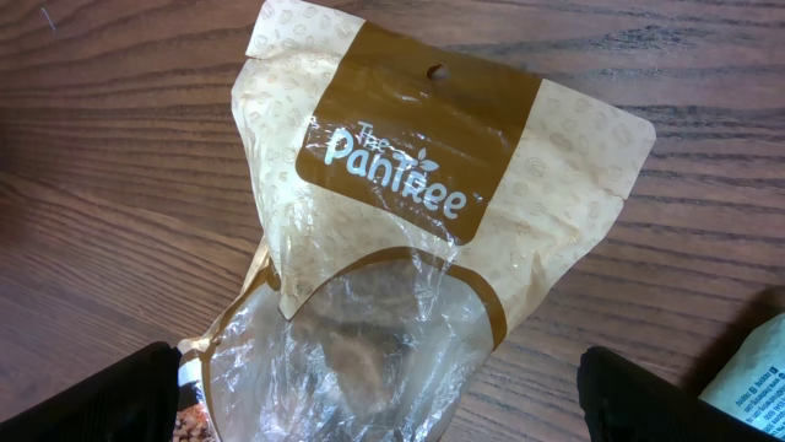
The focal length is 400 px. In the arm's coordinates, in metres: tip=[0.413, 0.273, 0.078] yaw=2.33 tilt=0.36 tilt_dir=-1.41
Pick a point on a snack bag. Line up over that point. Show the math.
Snack bag: pixel (445, 170)
Where the gripper would land: (435, 278)
Offset right in the picture ≈ 0.002 m
Offset up in the picture ≈ 0.041 m
Picture right, in the arm's axes = (cos(yaw), sin(yaw)) = (cos(2.33), sin(2.33)) = (-0.688, 0.725)
Picture up, in the arm's axes = (-sin(yaw), cos(yaw)) = (-0.725, -0.688)
Move = offset right × picture right + offset up × picture up = 0.002 × (-0.688, 0.725) + 0.041 × (-0.725, -0.688) = (-0.031, -0.027) m
Target = tip + move = (0.413, 0.273) + (-0.031, -0.027) = (0.382, 0.246) m
Length of the move = √((-0.031)² + (-0.027)²) = 0.041 m
Already lined up (within 0.02 m)? 0.041 ≥ 0.02, so no
